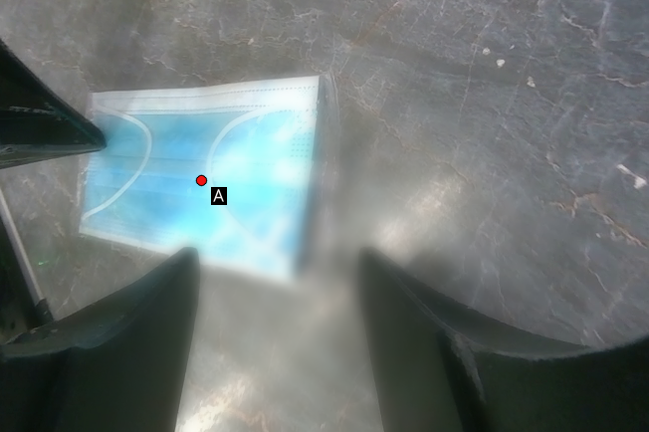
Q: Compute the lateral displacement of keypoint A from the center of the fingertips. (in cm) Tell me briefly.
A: Estimate: 4.3 cm left.
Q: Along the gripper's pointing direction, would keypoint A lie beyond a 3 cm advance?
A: yes
